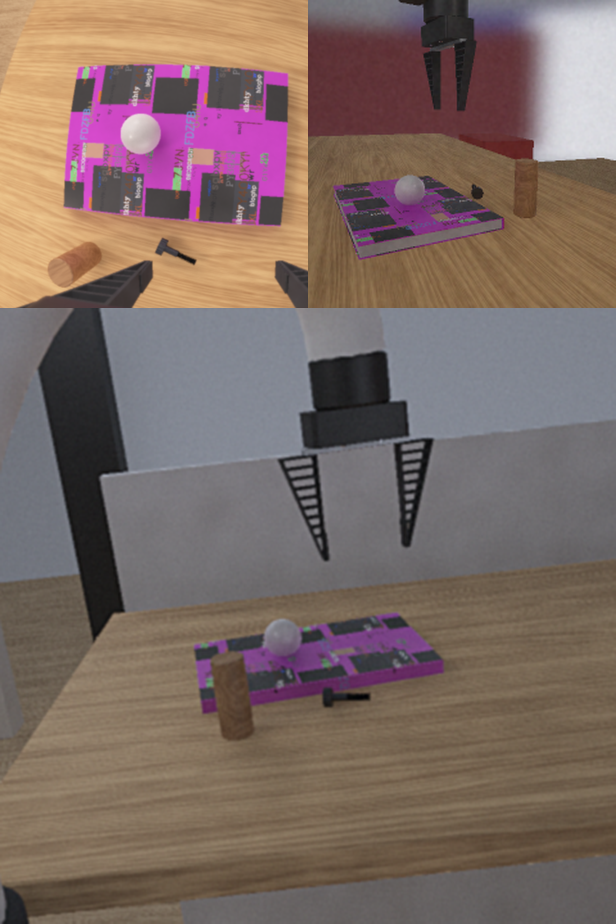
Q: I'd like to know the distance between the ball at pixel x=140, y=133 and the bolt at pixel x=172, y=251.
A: ~12.9 centimetres.
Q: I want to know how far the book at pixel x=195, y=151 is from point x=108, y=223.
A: ~13.1 centimetres.
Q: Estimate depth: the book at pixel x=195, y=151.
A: ~27.6 centimetres.
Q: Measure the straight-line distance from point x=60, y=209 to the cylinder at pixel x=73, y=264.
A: ~9.5 centimetres.
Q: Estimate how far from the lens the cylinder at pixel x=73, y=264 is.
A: ~24.3 centimetres.
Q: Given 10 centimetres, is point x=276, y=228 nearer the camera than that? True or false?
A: False.
